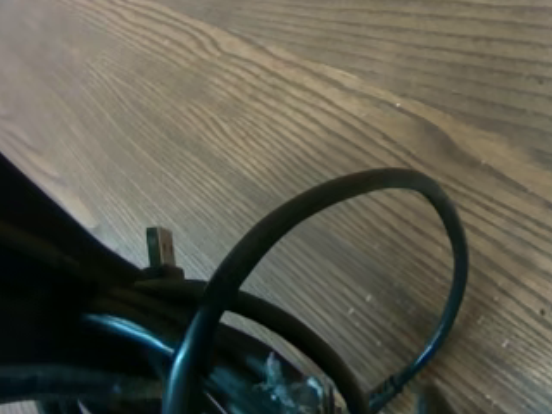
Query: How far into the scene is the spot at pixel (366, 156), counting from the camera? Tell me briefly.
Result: 260 millimeters or so.
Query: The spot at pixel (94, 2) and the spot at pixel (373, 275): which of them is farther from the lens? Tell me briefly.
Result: The spot at pixel (94, 2), by depth.
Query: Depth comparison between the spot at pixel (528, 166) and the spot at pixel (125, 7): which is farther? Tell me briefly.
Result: Probably the spot at pixel (125, 7).
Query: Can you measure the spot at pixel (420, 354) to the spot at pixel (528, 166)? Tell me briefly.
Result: Best guess: 83 millimeters.
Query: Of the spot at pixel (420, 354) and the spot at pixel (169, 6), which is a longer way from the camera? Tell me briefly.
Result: Probably the spot at pixel (169, 6).
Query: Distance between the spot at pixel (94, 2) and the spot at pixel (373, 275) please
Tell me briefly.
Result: 435 millimeters
